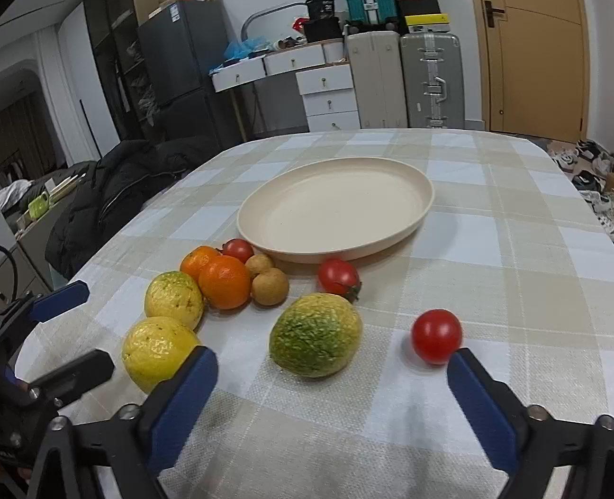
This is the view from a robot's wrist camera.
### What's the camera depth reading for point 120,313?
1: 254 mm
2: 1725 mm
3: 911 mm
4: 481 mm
1

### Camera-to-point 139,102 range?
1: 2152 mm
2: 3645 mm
1

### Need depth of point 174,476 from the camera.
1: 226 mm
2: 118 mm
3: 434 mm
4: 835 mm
2

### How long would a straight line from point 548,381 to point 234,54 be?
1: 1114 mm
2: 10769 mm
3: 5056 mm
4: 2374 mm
4

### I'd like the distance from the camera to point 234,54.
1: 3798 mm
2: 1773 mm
2

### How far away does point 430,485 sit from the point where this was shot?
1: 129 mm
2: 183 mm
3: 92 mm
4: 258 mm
3

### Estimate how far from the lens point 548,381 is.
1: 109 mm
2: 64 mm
1

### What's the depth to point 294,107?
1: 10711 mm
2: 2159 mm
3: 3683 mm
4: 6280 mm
2

